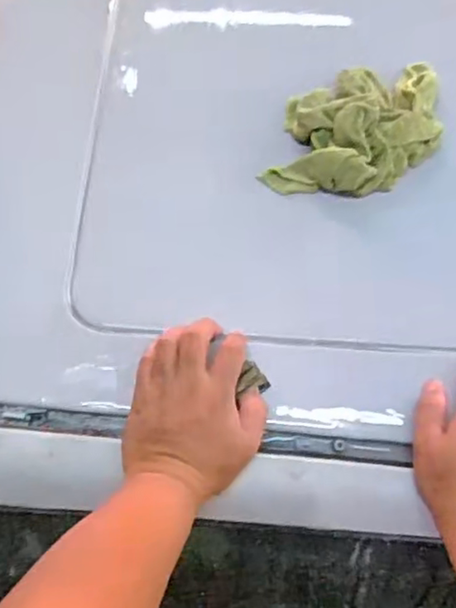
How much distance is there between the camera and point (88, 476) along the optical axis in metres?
0.538

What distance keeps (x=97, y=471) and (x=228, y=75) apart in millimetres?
426

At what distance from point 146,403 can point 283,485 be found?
0.455 feet

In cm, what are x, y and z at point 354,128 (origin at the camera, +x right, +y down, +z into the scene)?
(11.7, -16.2, 57.4)

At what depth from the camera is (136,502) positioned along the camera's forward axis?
0.431 metres

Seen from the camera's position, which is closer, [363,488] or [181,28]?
[363,488]

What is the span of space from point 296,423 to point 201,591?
235 mm

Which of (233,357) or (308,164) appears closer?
(233,357)

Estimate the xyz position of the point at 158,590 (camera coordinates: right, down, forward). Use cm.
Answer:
(-4.3, 17.7, 38.9)

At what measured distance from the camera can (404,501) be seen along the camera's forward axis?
529mm

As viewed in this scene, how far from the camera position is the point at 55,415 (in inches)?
21.95

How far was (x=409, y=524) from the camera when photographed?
0.526m

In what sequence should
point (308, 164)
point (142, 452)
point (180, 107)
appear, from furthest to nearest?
point (180, 107) → point (308, 164) → point (142, 452)

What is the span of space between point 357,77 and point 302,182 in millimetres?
129

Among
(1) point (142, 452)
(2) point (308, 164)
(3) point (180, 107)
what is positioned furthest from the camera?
(3) point (180, 107)

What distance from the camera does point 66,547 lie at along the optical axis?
372 mm

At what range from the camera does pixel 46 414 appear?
1.826ft

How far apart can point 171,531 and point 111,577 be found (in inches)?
3.90

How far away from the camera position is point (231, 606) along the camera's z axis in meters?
0.658

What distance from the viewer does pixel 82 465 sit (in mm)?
538

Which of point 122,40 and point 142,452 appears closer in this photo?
point 142,452

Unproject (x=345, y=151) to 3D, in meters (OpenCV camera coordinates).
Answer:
(0.109, -0.140, 0.575)

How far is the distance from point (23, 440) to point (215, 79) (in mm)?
411
